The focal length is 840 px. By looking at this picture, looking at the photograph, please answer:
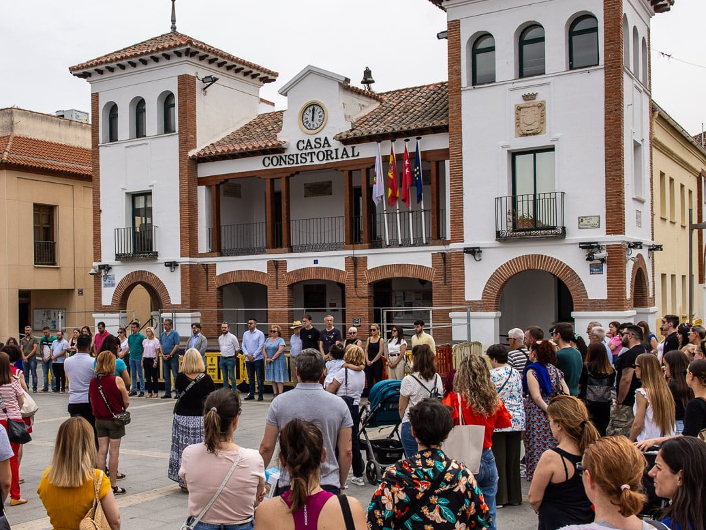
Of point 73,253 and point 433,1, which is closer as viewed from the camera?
point 433,1

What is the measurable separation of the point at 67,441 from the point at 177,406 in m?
4.43

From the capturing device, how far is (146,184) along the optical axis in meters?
26.0

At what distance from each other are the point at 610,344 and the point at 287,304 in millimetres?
11060

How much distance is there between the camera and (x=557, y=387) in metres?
8.85

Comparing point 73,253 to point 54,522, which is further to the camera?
point 73,253

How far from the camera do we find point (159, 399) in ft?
65.2

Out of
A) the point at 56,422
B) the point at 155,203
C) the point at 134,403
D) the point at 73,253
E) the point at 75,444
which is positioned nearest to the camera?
the point at 75,444

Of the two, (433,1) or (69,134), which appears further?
(69,134)

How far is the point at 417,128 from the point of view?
22.7m

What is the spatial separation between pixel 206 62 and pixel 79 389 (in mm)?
17875

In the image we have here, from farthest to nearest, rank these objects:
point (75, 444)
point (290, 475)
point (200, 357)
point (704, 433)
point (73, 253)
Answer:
1. point (73, 253)
2. point (200, 357)
3. point (704, 433)
4. point (75, 444)
5. point (290, 475)

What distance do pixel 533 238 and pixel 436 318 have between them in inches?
130

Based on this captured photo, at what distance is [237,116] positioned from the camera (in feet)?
90.2

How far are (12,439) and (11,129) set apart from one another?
28.9 metres

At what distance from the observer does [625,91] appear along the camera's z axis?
20563mm

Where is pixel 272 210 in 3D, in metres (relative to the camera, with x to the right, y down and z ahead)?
(-2.47, -1.67, 25.79)

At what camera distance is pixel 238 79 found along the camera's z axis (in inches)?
1089

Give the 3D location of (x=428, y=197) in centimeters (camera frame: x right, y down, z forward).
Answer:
(201, -182, 2346)

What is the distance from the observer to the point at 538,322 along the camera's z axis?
932 inches

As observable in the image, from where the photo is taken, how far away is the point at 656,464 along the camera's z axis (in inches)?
148

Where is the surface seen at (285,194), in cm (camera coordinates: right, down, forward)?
(-199, -208, 2480)

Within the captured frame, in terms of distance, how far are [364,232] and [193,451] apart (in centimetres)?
1935
